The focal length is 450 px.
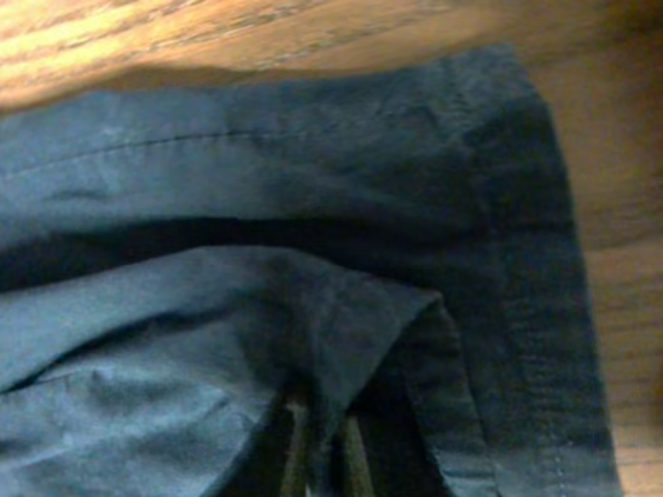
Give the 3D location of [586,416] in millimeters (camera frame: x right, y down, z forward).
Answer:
(52, 35, 93)

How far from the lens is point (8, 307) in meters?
0.108

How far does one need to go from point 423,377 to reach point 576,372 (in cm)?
3.1

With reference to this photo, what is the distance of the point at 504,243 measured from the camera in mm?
92

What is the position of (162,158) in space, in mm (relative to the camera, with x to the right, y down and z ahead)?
(-38, -20, 100)

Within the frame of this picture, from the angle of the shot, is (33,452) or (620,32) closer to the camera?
(620,32)

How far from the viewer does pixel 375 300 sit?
9.3 centimetres

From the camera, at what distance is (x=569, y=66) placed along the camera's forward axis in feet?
0.285

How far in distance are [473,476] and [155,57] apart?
11.9cm

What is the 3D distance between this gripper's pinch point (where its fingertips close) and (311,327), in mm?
18

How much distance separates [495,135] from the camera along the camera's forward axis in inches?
3.42

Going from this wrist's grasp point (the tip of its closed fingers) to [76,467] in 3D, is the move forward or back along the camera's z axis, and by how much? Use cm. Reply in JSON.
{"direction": "forward", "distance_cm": 1.9}

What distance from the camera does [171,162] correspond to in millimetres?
99

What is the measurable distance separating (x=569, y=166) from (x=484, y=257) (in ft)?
0.080

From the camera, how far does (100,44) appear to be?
0.105 m

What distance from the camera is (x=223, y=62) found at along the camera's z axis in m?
0.100

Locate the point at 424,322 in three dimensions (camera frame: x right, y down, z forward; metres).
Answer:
(0.020, 0.016, 0.095)

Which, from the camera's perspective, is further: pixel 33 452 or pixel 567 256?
pixel 33 452

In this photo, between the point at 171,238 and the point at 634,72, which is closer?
the point at 634,72

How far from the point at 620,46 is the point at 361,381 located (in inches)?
3.19

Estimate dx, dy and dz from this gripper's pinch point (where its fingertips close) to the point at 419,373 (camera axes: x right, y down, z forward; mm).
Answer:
(21, -7, 3)

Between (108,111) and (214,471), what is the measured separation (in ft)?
0.290

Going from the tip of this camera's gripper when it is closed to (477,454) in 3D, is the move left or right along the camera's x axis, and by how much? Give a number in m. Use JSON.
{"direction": "right", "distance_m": 0.034}

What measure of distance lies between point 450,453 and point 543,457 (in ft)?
0.062

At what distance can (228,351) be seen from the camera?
0.330 feet
